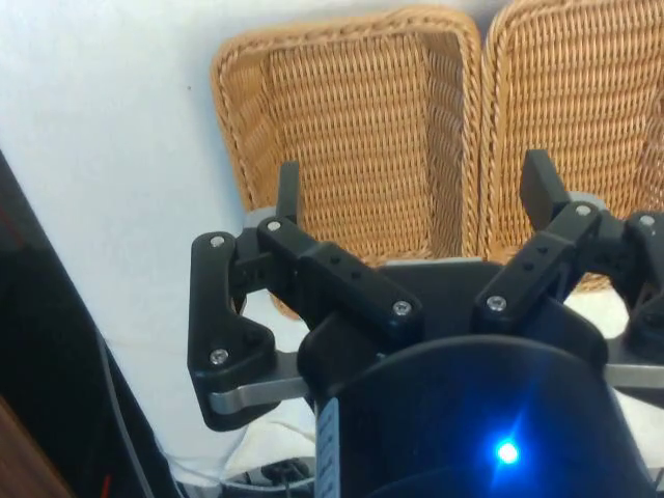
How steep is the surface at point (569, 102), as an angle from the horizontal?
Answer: Approx. 1°
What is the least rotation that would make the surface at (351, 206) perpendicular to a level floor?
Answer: Approx. 88°
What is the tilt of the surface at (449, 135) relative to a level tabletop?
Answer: Approx. 69°
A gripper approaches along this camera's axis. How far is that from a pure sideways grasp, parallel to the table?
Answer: Approx. 49°
